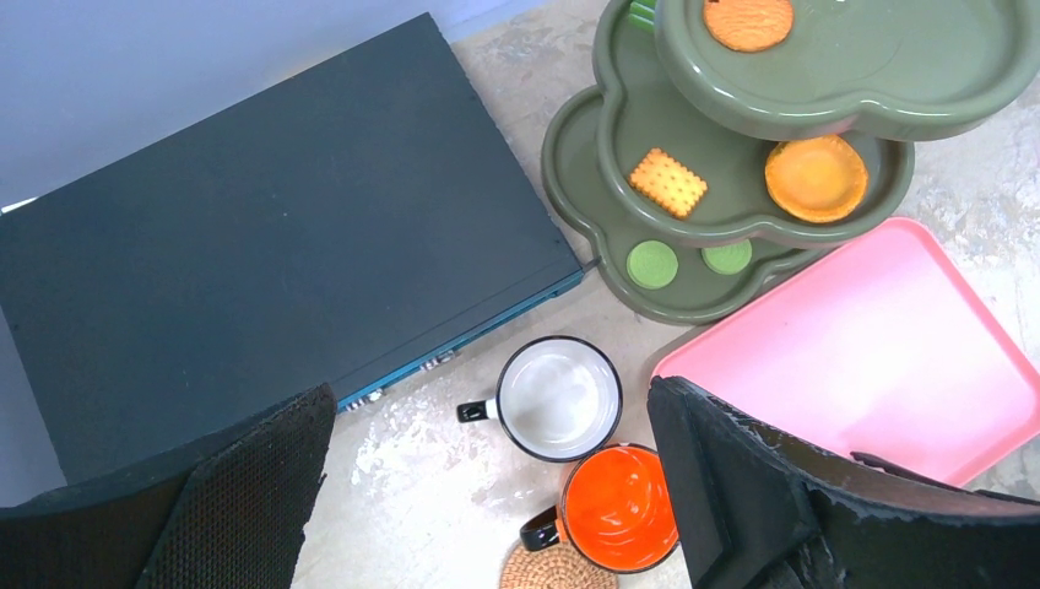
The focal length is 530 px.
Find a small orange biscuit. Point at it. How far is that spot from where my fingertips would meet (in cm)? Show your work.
Where the fingertips would meet: pixel (500, 389), depth ≈ 14.8 cm
Small orange biscuit: pixel (748, 25), depth ≈ 25.4 cm
Ahead = object depth - fingertip depth = 25.4 - 14.8 = 10.6 cm
Right of the fingertips ≈ 11.5 cm
Down from the fingertips ≈ -15.8 cm
Distance = sqrt(ahead^2 + right^2 + down^2) = sqrt(10.6^2 + 11.5^2 + (-15.8)^2) = 22.2 cm
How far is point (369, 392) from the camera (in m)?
0.426
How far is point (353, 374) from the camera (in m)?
0.426
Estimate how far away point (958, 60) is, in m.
0.252
